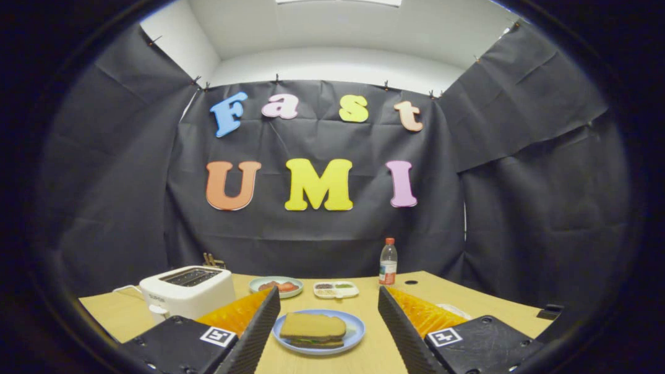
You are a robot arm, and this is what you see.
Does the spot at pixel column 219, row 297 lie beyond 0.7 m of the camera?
No

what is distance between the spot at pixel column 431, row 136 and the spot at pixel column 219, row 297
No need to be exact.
I get 1.40 m.

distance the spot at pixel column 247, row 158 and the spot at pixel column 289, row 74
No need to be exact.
They're about 0.81 m apart.

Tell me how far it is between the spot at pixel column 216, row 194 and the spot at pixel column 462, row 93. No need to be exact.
Roughly 1.66 m in a straight line.

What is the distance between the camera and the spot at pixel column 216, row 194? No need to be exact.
Roughly 0.97 m from the viewpoint.

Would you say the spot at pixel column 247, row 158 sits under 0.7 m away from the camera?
No

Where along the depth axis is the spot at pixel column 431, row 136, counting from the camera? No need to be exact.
That's 1.17 m.

